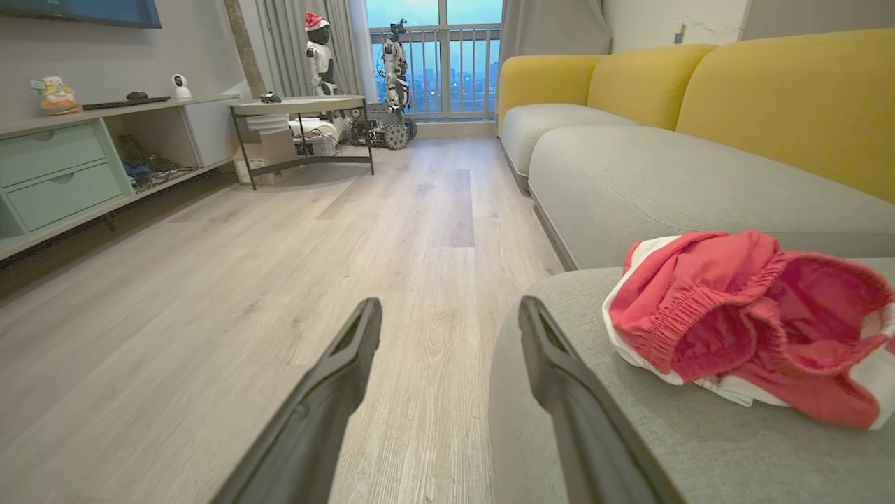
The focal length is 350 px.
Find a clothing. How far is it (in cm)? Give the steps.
Pixel: (756, 320)
Endpoints: (735, 401), (780, 250)
Size in pixels = sqrt((780 - 735)**2 + (401 - 250)**2) = 158 px
Physical size ~ 11.2 cm
Depth = focal length * physical size / size in pixels = 350 * 11.2 / 158 = 24.8 cm
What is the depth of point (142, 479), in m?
0.580
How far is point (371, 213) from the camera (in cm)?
170.5
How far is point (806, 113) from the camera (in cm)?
89.1
